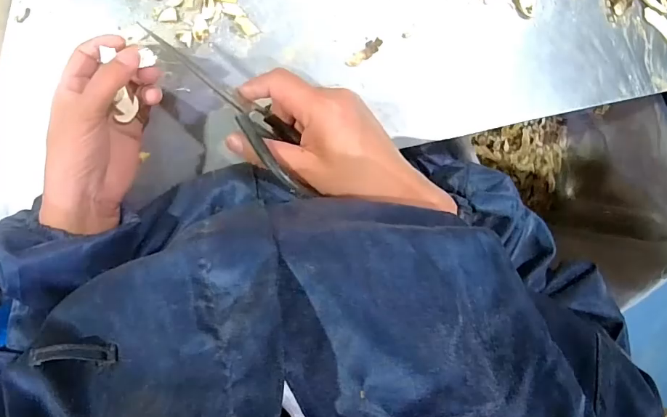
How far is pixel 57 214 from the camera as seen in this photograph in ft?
0.883

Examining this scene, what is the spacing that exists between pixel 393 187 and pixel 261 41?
0.174 metres

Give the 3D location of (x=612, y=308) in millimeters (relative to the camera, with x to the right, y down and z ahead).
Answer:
(239, 83, 317)

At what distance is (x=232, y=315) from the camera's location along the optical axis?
185 mm

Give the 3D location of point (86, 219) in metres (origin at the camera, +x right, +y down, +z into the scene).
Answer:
(-0.174, 0.009, 0.283)

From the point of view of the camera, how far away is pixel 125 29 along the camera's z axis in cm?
33.4

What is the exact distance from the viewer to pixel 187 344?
0.186m

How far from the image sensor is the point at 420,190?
31.3cm

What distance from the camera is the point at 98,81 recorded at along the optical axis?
0.881 ft

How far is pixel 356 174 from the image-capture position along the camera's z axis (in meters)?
0.296

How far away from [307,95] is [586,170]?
0.935m

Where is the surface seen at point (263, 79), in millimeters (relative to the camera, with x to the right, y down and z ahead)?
(-47, -90, 302)

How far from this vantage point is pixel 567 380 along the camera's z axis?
6.93 inches

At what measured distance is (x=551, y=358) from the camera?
183mm
